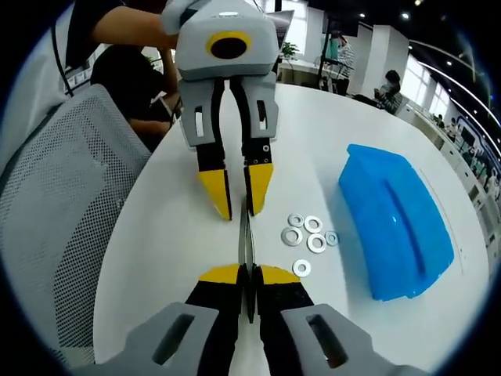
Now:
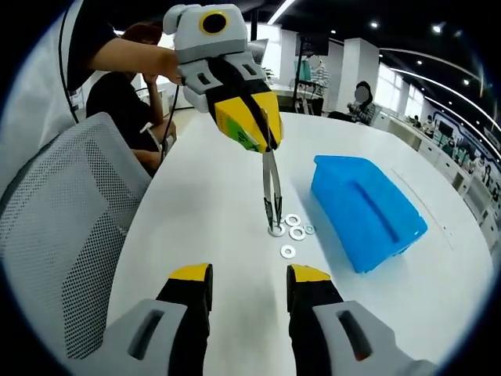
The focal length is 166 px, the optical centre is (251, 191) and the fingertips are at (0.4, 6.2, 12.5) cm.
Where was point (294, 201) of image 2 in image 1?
[318, 200]
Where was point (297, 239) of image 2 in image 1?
[315, 251]
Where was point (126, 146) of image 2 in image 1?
[123, 121]
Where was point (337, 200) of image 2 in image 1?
[365, 202]
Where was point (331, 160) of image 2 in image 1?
[365, 152]
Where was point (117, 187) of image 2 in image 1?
[110, 167]
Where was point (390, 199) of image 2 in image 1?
[421, 208]
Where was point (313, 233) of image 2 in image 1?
[335, 245]
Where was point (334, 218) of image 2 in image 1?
[360, 225]
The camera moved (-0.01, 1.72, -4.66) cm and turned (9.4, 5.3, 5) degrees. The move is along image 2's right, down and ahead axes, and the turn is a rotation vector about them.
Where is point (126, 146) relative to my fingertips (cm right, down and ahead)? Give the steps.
In image 1: (123, 121)
Lens distortion: too large to triangulate
Depth by eye: about 20.6 cm
Right of the camera: about -20.3 cm
Down from the camera: about -7.2 cm
From the fingertips = (right, down, depth) - fingertips = (-20.3, -7.2, 20.6) - (0.4, 6.2, 12.5) = (-20.7, -13.4, 8.1) cm
Between the fingers? no
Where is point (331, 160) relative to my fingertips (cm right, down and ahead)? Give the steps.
In image 1: (365, 152)
Lens distortion: too large to triangulate
Depth by eye: about 22.4 cm
Right of the camera: about 12.0 cm
Down from the camera: about -4.5 cm
From the fingertips = (right, down, depth) - fingertips = (12.0, -4.5, 22.4) - (0.4, 6.2, 12.5) = (11.6, -10.7, 9.9) cm
Between the fingers? no
